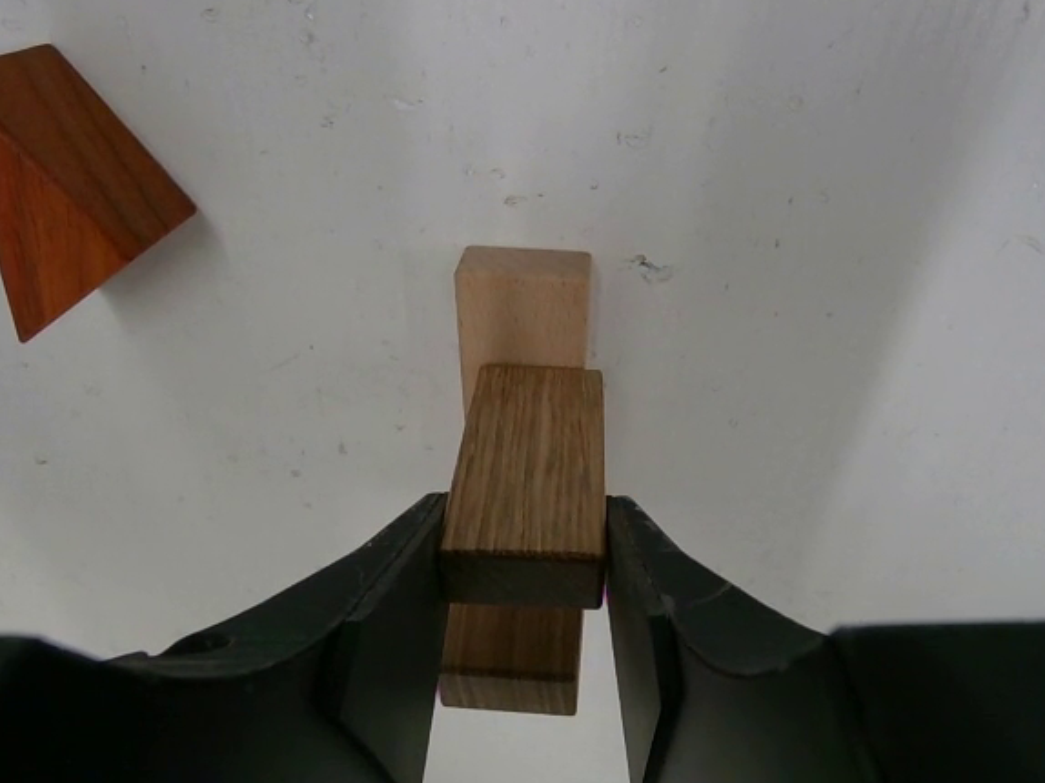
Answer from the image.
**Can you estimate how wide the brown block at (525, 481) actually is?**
approx. 2.9 cm

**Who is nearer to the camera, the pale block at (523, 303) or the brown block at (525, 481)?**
the brown block

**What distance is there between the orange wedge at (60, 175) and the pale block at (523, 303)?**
approx. 9.5 cm

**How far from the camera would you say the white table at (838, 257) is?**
approx. 16.1 cm

